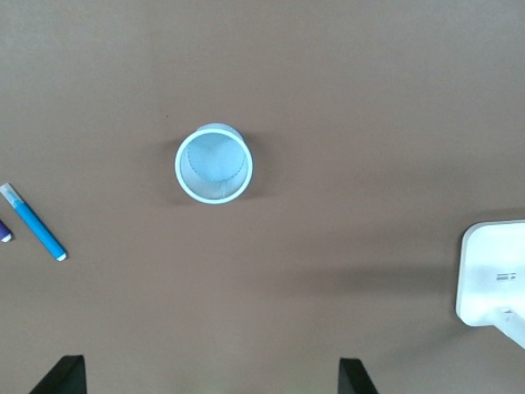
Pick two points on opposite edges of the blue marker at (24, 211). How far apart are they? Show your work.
Physical span: about 13.3 cm
Edges: (2, 185), (63, 258)
Span in pixels = sqrt((63 - 2)^2 + (258 - 185)^2) = 95 px
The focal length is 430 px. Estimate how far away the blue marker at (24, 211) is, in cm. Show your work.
Distance from the camera = focal length * physical span / span in pixels = 430 * 13.3 / 95 = 60.2 cm
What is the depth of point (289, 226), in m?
0.63
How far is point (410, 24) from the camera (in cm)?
55.0
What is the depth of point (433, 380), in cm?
71.6
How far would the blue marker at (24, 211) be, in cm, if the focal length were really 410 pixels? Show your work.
Distance from the camera = focal length * physical span / span in pixels = 410 * 13.3 / 95 = 57.4 cm
